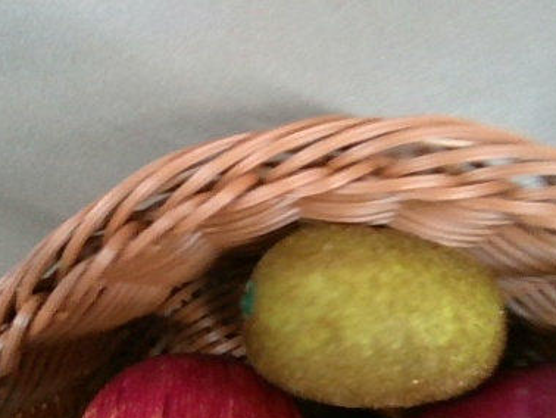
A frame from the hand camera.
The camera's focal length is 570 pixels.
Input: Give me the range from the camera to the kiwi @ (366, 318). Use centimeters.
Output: Estimated at 12.8 centimeters.
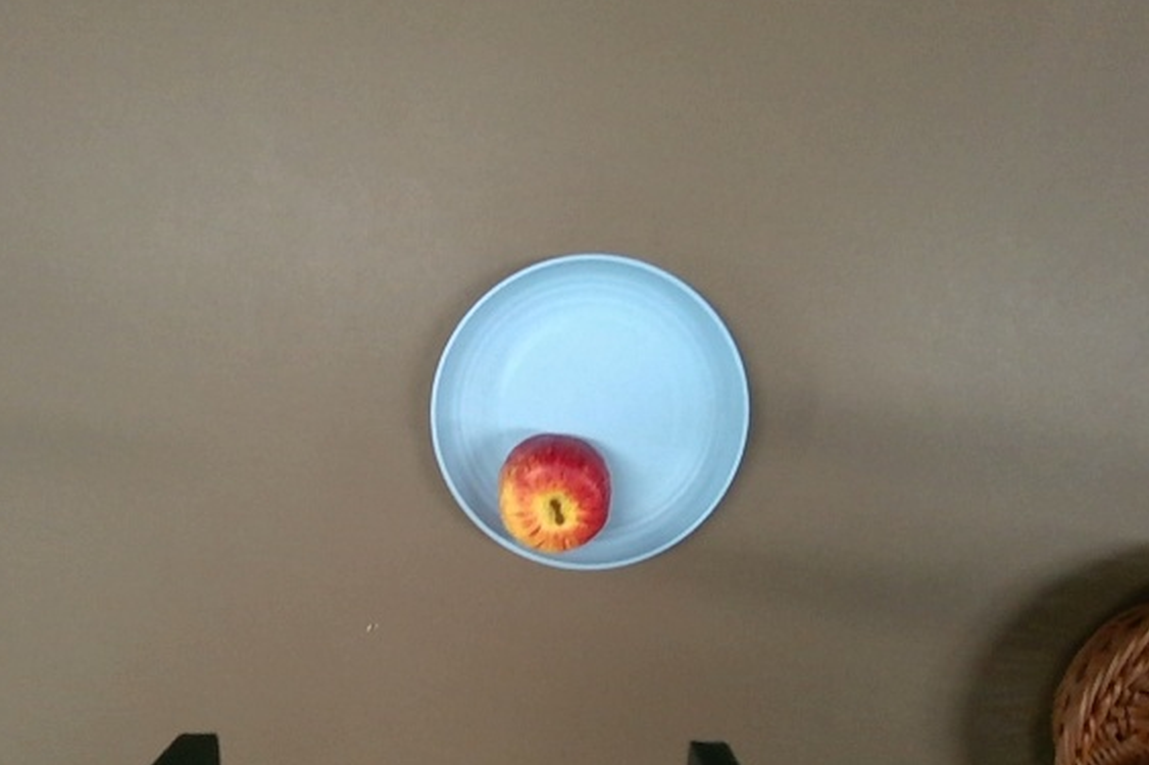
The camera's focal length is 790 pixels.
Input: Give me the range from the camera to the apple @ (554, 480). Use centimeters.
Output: Estimated at 46.7 centimeters.
